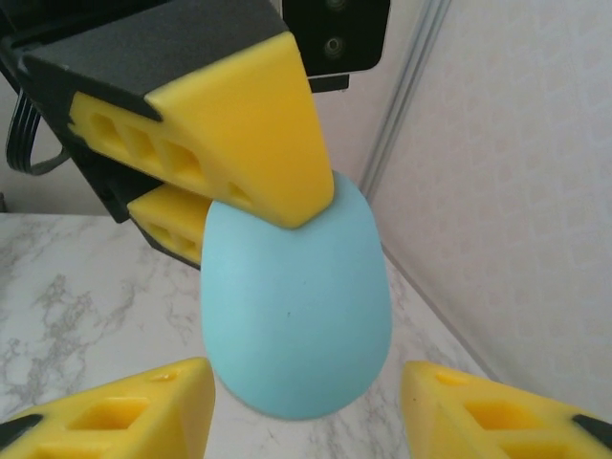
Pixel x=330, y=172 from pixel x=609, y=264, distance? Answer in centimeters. 53.2 centimeters.
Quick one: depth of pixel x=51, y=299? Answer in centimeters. 48.9 centimeters.
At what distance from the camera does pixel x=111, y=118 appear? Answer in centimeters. 8.6 centimeters.
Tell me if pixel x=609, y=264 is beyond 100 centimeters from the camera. No.
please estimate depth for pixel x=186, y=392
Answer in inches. 2.9 inches.
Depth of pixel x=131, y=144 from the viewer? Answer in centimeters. 9.1 centimeters.
